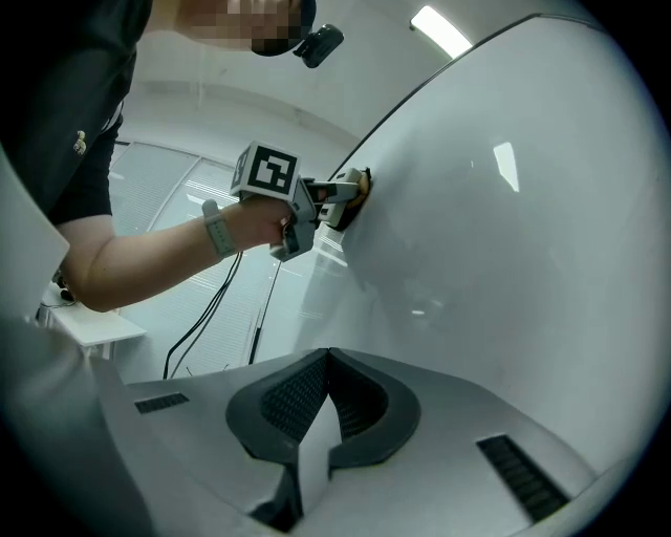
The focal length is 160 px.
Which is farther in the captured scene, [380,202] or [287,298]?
[287,298]

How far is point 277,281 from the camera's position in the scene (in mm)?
729

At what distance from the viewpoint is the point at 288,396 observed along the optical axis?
6.3 cm

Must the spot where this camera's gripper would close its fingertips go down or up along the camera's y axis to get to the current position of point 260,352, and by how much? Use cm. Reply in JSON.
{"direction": "down", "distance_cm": 29.6}

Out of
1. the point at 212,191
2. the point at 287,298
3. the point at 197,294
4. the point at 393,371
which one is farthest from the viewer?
the point at 212,191

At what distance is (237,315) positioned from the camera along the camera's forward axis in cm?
105.3

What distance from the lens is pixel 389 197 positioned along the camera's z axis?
0.687 ft

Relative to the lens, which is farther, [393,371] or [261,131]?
[261,131]

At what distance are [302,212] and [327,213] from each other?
7.1 centimetres

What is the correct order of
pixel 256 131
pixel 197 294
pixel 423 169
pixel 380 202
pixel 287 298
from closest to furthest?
pixel 423 169, pixel 380 202, pixel 287 298, pixel 197 294, pixel 256 131

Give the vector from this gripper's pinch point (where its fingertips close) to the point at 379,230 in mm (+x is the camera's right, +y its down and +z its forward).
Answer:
(66, -103, 100)

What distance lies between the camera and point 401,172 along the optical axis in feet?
0.669

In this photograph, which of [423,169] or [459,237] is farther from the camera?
[423,169]

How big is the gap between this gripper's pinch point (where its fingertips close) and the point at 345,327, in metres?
0.092

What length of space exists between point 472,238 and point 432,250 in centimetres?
3.5

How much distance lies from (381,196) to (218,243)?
0.799 feet

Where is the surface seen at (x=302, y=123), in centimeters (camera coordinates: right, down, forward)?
(-43.1, -190.8, 164.4)

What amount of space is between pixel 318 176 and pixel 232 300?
1480 mm

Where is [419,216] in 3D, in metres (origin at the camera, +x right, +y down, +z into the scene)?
(0.090, -0.054, 0.152)

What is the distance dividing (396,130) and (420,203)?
24.3cm

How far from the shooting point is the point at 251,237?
0.681 feet

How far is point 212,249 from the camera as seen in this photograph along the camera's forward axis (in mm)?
179

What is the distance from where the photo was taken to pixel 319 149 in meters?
1.690

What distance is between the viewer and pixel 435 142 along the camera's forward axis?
0.157 m

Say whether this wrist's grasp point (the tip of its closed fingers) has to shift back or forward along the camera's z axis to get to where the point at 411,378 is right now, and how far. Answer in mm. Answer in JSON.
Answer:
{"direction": "back", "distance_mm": 45}

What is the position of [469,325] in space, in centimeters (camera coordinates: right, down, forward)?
(8.7, 3.8, 8.1)

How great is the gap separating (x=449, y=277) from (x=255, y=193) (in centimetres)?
22.7
